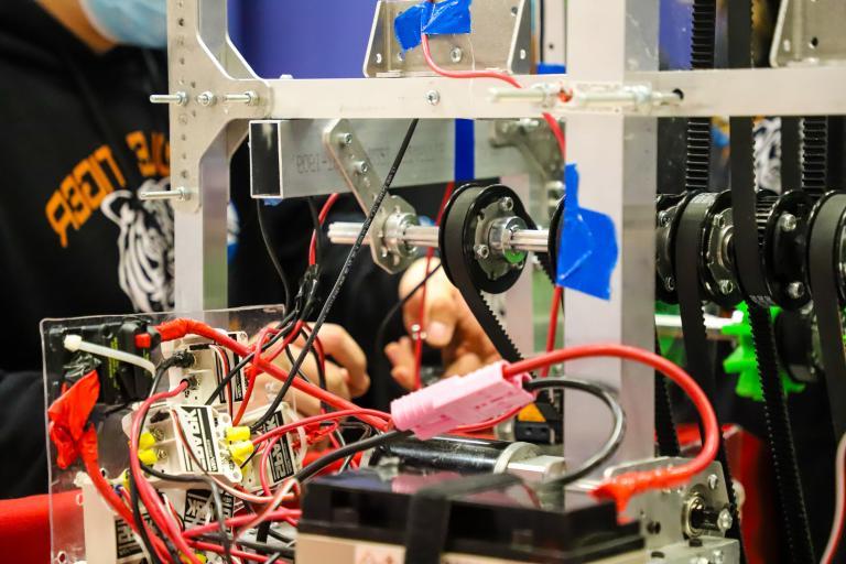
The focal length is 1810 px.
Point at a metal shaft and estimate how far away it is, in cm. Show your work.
Pixel: (430, 237)
Edges: (328, 232), (546, 241)
Size in the image = √((546 - 328)² + (241 - 232)²) = 218 px
Physical size ≈ 16.8 cm
Depth = focal length × physical size / size in the image = 1810 × 16.8 / 218 = 139.5 cm
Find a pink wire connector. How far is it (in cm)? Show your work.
Pixel: (459, 401)
Edges: (392, 419), (528, 378)
Size in the image = √((528 - 392)² + (419 - 378)²) = 142 px
Physical size ≈ 8.3 cm
Depth = focal length × physical size / size in the image = 1810 × 8.3 / 142 = 105.8 cm
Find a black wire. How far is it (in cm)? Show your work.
Pixel: (342, 274)
Edges: (258, 426), (419, 120)
Size in the image = √((419 - 258)² + (426 - 120)²) = 346 px
Physical size ≈ 25.6 cm
Depth = focal length × physical size / size in the image = 1810 × 25.6 / 346 = 133.9 cm
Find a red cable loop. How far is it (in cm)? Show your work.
Pixel: (672, 372)
Edges: (564, 348), (698, 472)
Size in the image = √((698 - 564)² + (472 - 348)²) = 183 px
Physical size ≈ 10.6 cm
Depth = focal length × physical size / size in the image = 1810 × 10.6 / 183 = 104.8 cm
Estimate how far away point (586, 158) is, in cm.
112.9
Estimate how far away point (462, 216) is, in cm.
129.2
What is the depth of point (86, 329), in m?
1.207
